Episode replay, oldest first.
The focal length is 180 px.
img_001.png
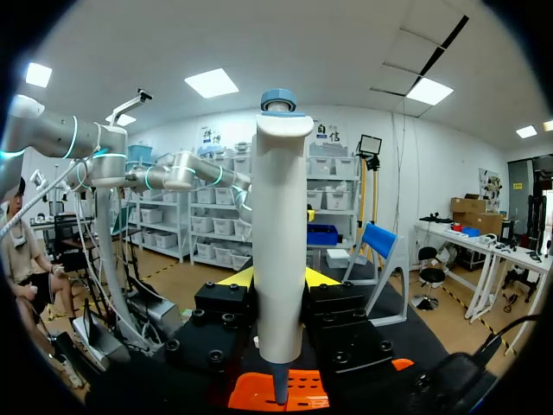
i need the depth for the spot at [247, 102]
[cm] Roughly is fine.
268 centimeters
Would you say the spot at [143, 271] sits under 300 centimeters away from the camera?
yes
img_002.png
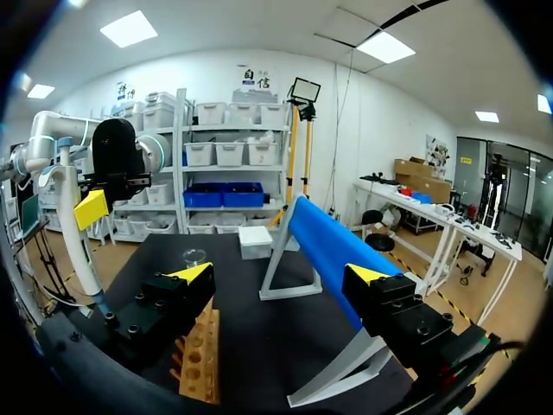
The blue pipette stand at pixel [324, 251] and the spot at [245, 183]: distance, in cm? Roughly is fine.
214 centimeters
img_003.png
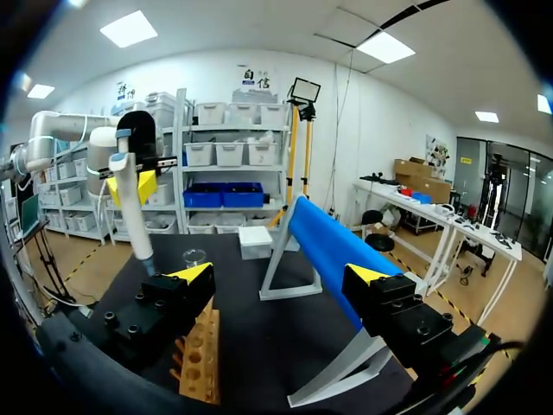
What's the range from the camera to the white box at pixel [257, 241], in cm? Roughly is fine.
59 centimeters
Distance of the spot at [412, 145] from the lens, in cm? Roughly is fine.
284 centimeters
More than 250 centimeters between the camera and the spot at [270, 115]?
no
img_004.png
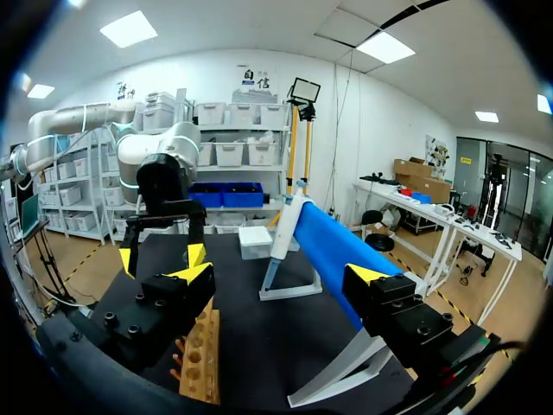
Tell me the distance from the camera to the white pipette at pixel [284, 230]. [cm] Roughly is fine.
31 centimeters
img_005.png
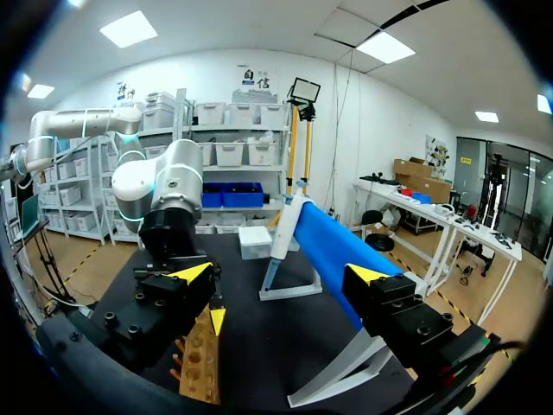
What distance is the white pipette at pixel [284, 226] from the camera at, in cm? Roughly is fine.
31 centimeters
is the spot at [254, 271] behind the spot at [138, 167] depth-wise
yes
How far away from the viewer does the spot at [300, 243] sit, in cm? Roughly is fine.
29 centimeters
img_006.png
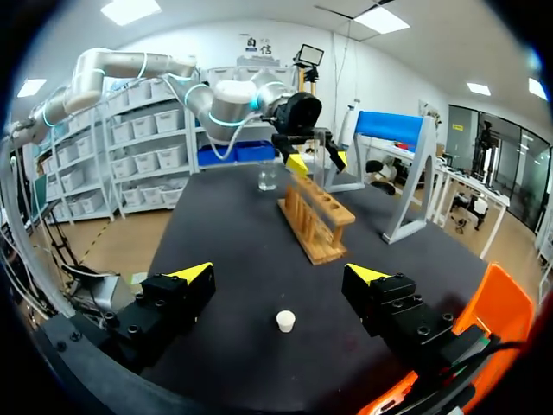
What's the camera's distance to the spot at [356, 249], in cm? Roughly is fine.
33 centimeters
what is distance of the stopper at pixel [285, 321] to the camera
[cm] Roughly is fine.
18 centimeters
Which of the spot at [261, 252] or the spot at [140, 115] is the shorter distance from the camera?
the spot at [261, 252]
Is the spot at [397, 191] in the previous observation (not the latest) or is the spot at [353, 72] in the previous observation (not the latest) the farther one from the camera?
the spot at [353, 72] in the previous observation (not the latest)
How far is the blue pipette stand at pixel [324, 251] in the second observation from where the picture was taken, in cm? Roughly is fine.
22 centimeters
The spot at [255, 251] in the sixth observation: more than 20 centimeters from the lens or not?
yes
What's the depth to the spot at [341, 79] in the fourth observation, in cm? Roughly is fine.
224 centimeters
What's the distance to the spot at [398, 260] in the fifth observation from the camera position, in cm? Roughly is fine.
179 centimeters
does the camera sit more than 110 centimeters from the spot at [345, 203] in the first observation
yes
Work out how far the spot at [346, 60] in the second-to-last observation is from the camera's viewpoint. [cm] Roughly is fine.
200 centimeters
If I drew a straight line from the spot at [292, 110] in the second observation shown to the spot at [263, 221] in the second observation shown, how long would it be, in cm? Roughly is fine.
132 centimeters
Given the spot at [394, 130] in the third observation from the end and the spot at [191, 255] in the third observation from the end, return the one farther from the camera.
the spot at [394, 130] in the third observation from the end
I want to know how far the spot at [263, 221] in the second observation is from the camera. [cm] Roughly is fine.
221 centimeters
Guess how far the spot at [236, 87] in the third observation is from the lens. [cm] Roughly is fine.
200 centimeters
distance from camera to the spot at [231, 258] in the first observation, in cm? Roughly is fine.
234 centimeters
